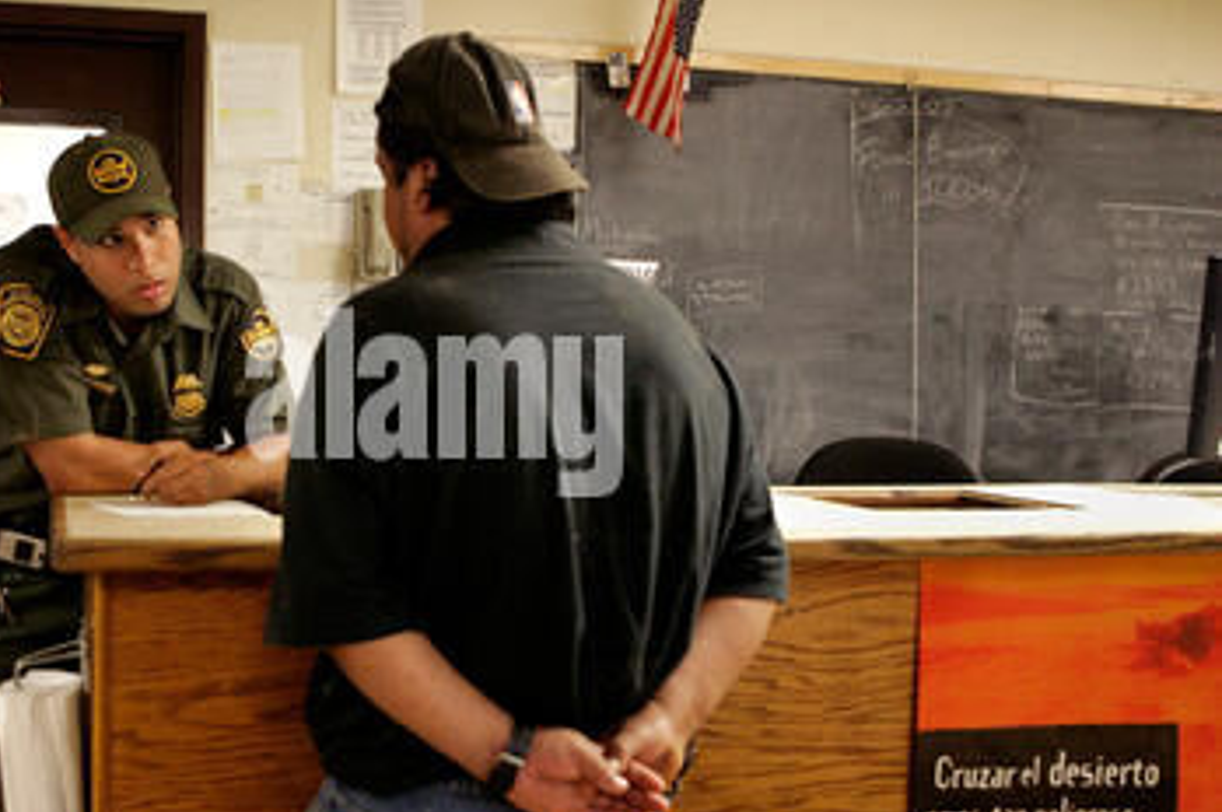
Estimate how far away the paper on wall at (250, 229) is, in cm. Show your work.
Edge pixels: (262, 162), (262, 281)
Physical span ≈ 30.8 cm
Span in the image = 281 − 162 = 119 px
Focal length ≈ 1320 px
Distance from the camera = focal length × physical span ÷ span in the image = 1320 × 30.8 ÷ 119 = 341.6 cm
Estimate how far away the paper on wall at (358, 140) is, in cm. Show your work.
Edge pixels: (345, 97), (351, 194)
Physical span ≈ 25.6 cm
Span in the image = √((351 − 345)² + (194 − 97)²) = 97 px
Distance from the camera = focal length × physical span ÷ span in the image = 1320 × 25.6 ÷ 97 = 348.4 cm
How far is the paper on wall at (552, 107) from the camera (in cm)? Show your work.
Edge pixels: (545, 59), (572, 154)
Physical span ≈ 26.9 cm
Span in the image = √((572 − 545)² + (154 − 59)²) = 99 px
Distance from the camera = focal length × physical span ÷ span in the image = 1320 × 26.9 ÷ 99 = 358.7 cm
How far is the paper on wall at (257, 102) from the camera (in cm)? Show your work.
Edge pixels: (257, 42), (257, 163)
Physical span ≈ 31.5 cm
Span in the image = 163 − 42 = 121 px
Distance from the camera = focal length × physical span ÷ span in the image = 1320 × 31.5 ÷ 121 = 343.6 cm
